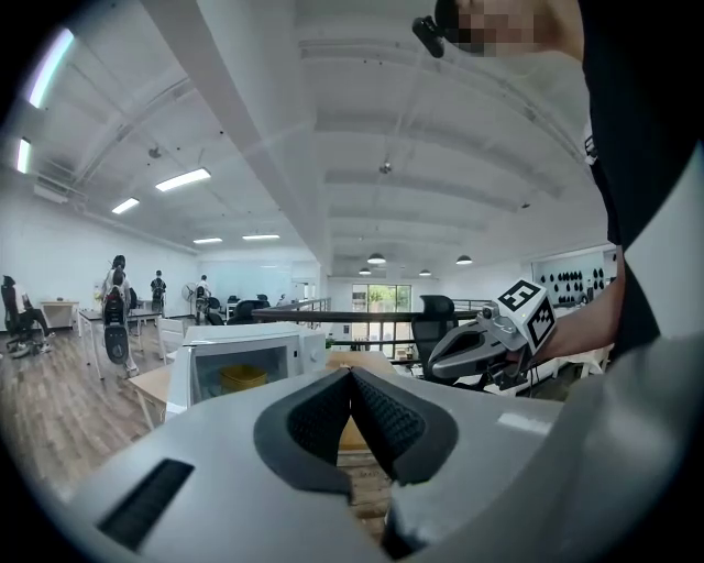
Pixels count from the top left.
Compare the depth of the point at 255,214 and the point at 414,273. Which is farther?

the point at 414,273

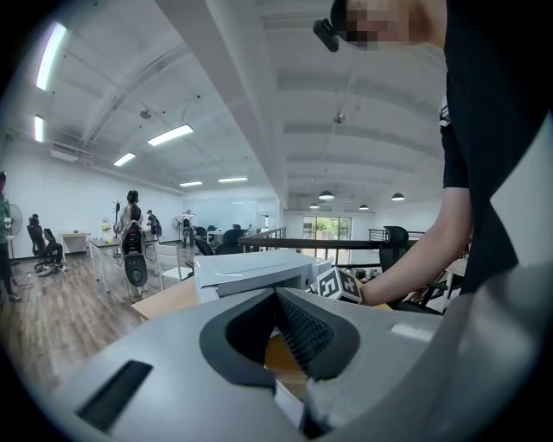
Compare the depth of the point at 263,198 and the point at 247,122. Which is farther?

the point at 263,198

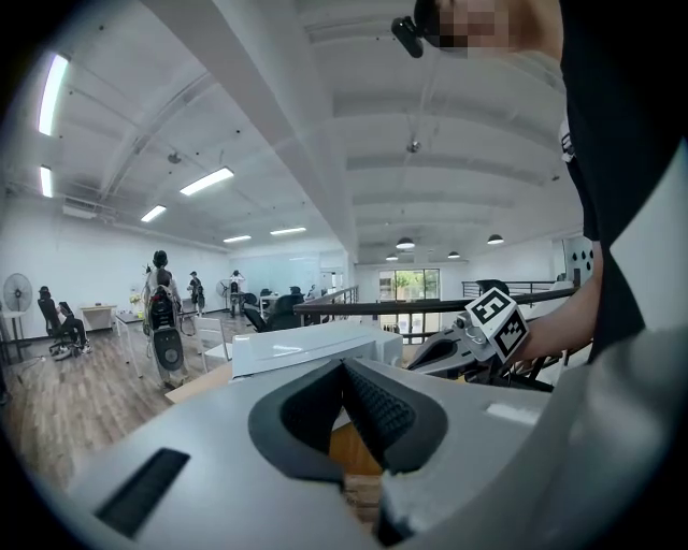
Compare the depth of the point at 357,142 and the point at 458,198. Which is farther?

the point at 458,198

